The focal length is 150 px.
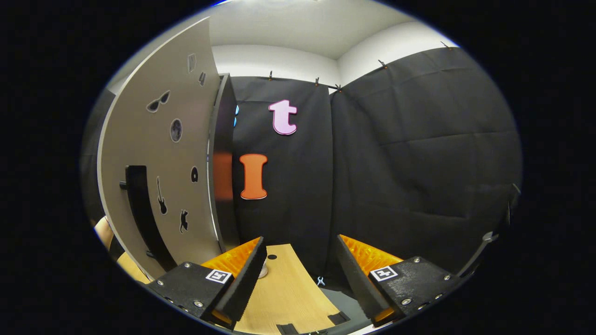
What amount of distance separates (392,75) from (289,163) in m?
0.93

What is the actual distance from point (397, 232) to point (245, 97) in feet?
4.21

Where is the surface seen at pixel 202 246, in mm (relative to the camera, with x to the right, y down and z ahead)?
(-245, 218, 276)

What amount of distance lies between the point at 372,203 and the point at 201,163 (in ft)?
2.76

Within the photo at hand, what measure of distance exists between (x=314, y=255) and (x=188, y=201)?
110.7 centimetres

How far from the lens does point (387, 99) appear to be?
0.65 m

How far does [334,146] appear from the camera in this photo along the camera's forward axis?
1.09m

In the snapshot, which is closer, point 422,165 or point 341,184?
point 422,165

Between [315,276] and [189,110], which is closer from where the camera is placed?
[189,110]

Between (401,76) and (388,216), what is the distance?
0.90 metres

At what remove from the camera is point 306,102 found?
98.1cm

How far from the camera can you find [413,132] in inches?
21.19

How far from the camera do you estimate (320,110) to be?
3.362ft

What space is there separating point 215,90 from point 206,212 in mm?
424

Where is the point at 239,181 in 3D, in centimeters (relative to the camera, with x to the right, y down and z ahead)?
(-36.5, 7.3, 85.8)

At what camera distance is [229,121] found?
0.57m

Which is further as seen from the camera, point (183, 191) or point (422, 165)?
point (422, 165)

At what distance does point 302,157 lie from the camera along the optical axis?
0.99 meters

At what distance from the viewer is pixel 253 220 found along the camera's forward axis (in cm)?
90.2

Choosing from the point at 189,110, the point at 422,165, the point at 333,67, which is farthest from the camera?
the point at 333,67

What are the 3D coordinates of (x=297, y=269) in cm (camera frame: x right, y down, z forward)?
(-0.9, 58.8, 63.1)

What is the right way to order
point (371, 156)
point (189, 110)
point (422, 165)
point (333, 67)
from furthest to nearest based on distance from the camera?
point (333, 67)
point (371, 156)
point (422, 165)
point (189, 110)

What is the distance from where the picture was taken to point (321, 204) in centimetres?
102.9
